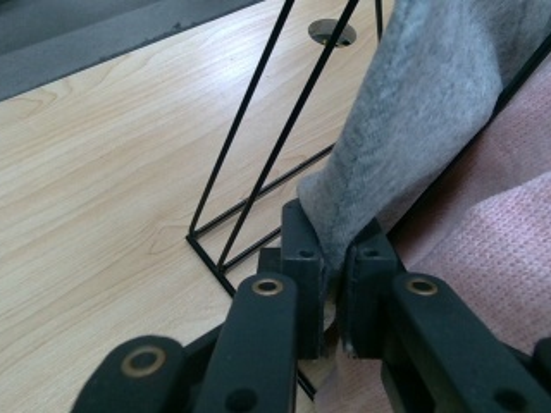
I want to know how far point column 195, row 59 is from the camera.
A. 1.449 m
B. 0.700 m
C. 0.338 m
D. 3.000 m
C. 0.338 m
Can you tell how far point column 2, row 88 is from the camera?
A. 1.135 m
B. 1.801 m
A. 1.135 m
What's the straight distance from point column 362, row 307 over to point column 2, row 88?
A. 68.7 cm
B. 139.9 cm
B. 139.9 cm
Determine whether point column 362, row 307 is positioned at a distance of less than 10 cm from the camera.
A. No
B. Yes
B. Yes
